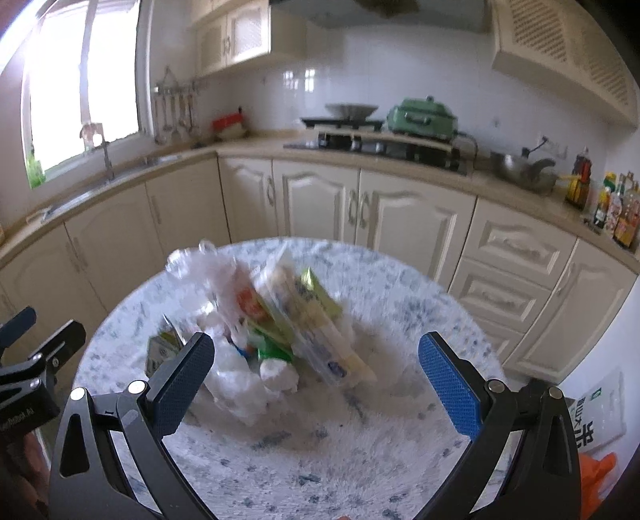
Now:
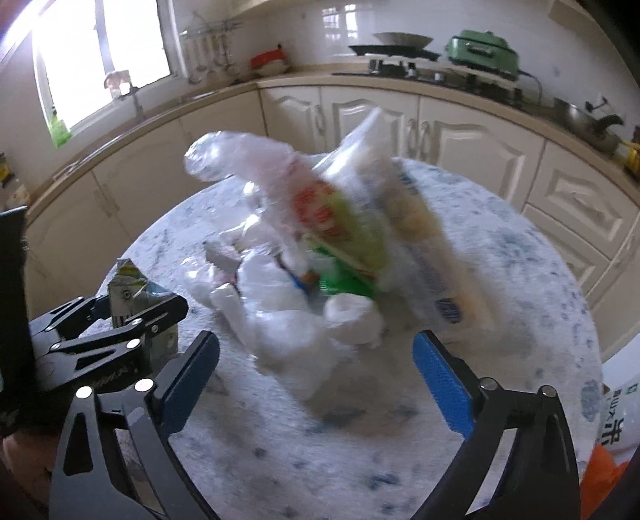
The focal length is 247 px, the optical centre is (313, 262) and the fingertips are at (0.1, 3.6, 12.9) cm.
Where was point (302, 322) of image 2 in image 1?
[244, 377]
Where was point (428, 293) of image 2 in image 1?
[320, 359]
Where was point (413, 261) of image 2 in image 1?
[308, 341]
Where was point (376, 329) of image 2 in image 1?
[294, 381]
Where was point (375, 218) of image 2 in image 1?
[283, 316]
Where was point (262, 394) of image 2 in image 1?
[223, 424]
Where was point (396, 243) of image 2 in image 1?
[296, 331]
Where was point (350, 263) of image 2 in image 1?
[275, 339]
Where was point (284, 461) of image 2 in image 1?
[240, 466]
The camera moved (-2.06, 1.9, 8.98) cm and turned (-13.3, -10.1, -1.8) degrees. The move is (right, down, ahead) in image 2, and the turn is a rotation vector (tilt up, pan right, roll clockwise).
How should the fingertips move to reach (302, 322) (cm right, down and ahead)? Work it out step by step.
Same point in image 1: (244, 377)
Lens distortion: too large to triangulate
Depth ≈ 13.0 cm
Right of the camera = (x − centre x) × depth ÷ focal length = (302 − 313) × 13.0 ÷ 247 = -0.6 cm
Down from the camera = (y − centre y) × depth ÷ focal length = (322 − 262) × 13.0 ÷ 247 = 3.2 cm
Offset = (right, down, depth) − fingertips = (-0.6, 3.2, 13.0) − (0.1, 3.6, 12.9) = (-0.7, -0.4, 0.1) cm
If I closed now, would that point be between the fingertips? yes
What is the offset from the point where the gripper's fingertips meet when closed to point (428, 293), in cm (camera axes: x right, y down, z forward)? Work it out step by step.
Same point in image 1: (320, 359)
Lens distortion: too large to triangulate
Depth ≈ 12.2 cm
Right of the camera ≈ 6.2 cm
Down from the camera ≈ 1.7 cm
Offset = (right, down, depth) − fingertips = (6.2, 1.7, 12.2) − (0.1, 3.6, 12.9) = (6.1, -1.9, -0.7) cm
If I closed now, would that point be between the fingertips? no
